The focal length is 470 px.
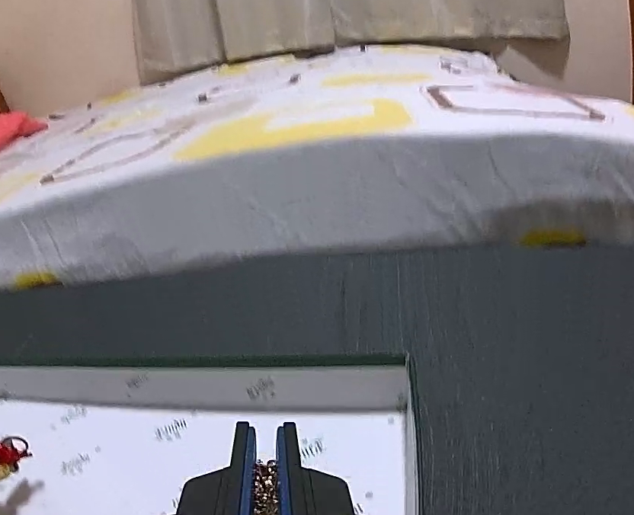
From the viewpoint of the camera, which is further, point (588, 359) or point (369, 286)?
point (369, 286)

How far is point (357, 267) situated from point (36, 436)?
0.927 ft

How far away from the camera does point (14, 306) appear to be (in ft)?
1.453

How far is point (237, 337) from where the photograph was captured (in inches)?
13.07

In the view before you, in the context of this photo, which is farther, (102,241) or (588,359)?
(102,241)

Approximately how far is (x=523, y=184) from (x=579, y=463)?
28.2cm

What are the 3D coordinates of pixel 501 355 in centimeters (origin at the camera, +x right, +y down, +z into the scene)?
(11.4, 5.6, 26.8)

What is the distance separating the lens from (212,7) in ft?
5.258

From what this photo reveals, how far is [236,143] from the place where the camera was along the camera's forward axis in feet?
1.597

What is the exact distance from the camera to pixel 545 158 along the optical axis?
0.397 meters

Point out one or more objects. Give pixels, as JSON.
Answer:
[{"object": "gold chain", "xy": [266, 501]}]

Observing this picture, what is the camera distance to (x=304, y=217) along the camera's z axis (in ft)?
1.449

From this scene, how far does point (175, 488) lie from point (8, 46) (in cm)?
234.6

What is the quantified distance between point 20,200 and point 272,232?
0.361 metres

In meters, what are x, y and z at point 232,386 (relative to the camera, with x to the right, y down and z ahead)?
(-0.044, 0.067, 0.235)

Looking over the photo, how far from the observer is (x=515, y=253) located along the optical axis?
390 millimetres

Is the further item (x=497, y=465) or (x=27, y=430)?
(x=27, y=430)

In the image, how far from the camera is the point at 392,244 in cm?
43.3
